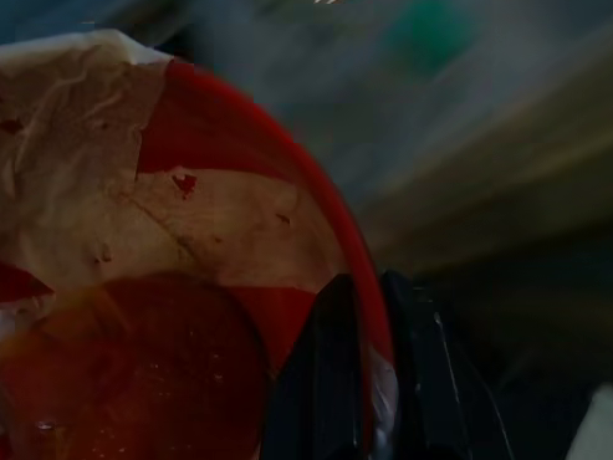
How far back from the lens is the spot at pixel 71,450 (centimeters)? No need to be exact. 12
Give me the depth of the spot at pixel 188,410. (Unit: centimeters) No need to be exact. 13
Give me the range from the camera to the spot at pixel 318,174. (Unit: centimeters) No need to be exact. 8
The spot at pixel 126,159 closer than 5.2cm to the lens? No.
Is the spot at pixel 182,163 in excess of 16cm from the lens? No.
